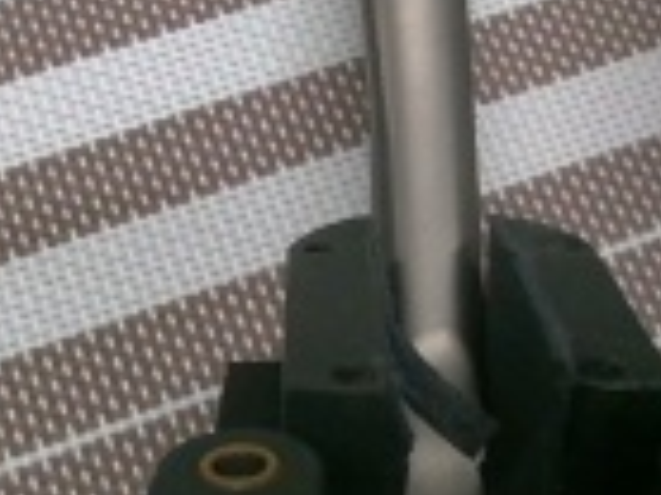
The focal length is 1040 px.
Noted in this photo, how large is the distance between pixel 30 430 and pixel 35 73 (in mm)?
45

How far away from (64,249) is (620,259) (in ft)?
0.226

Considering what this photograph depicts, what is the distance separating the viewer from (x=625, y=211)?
0.131m

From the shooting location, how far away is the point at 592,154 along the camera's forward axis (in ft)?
0.437

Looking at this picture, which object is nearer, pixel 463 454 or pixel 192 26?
pixel 463 454

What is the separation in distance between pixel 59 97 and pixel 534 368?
7.5 cm

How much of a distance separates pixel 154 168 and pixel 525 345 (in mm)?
60

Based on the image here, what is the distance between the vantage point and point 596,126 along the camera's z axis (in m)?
0.134

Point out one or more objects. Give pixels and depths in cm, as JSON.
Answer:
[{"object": "metal utensil", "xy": [411, 11], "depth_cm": 11.1}]

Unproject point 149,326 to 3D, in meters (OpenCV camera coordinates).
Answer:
(-0.022, 0.009, 0.123)

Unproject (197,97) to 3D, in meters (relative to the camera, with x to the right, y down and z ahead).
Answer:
(-0.017, -0.019, 0.133)

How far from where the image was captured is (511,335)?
92 mm

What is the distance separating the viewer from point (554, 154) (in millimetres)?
133

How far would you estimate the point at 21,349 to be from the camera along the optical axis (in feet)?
0.400

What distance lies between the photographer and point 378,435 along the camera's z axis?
0.076 m

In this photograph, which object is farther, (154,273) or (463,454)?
(154,273)

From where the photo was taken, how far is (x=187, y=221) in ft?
0.419

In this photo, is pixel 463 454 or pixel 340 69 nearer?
pixel 463 454
